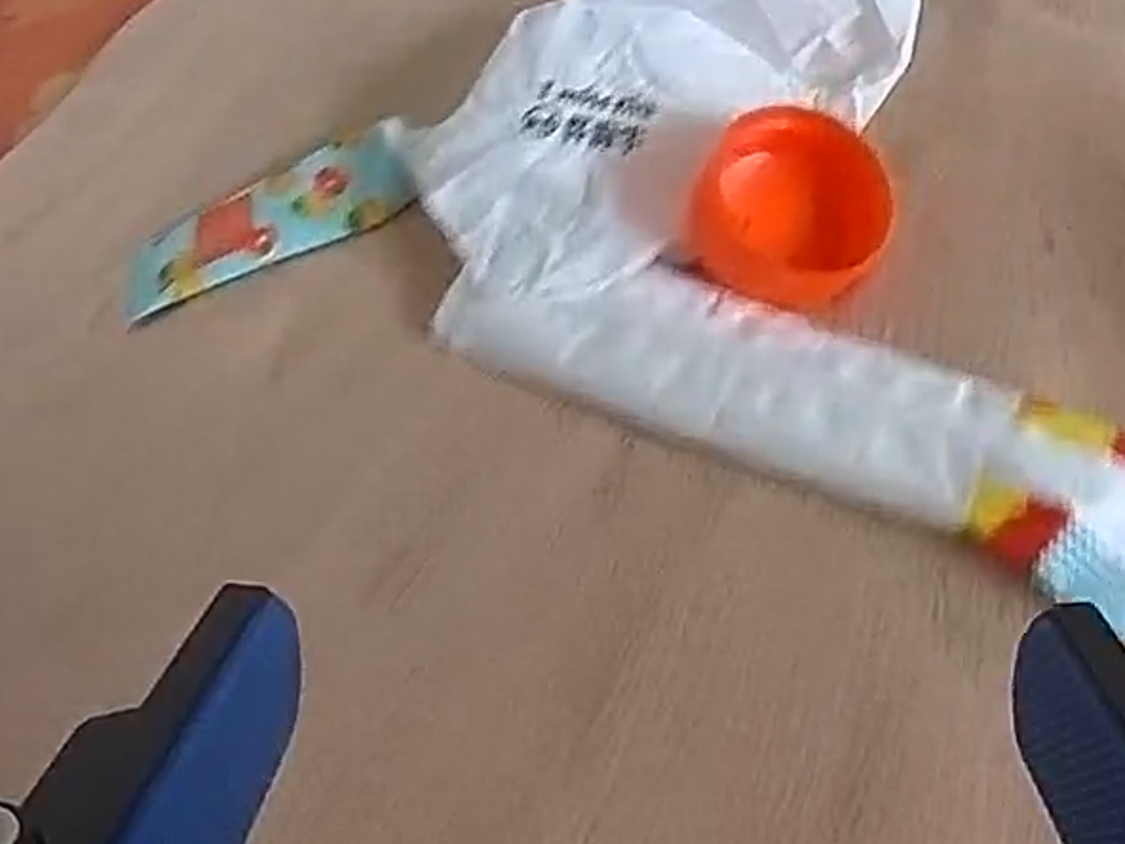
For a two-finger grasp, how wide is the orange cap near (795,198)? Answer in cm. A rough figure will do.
5 cm.
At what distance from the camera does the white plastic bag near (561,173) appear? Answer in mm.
300 mm.
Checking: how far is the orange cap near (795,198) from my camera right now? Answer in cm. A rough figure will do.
29 cm.
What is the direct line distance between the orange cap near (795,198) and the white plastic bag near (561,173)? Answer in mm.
61 mm.
